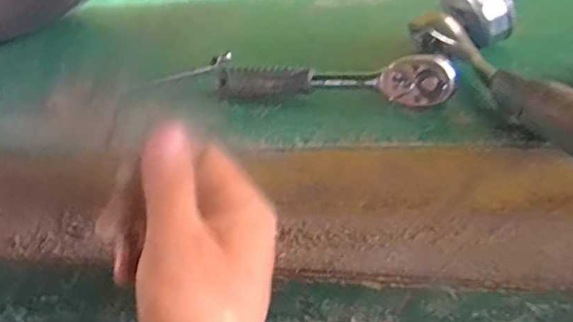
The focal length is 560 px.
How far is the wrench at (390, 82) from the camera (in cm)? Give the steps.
Edges: (217, 80), (457, 80)
Physical size parallel to the image plane ≈ 18.6 cm
Size in the image = 457 - 217 = 240 px
Distance = focal length × physical size / size in the image = 560 × 18.6 / 240 = 43.4 cm
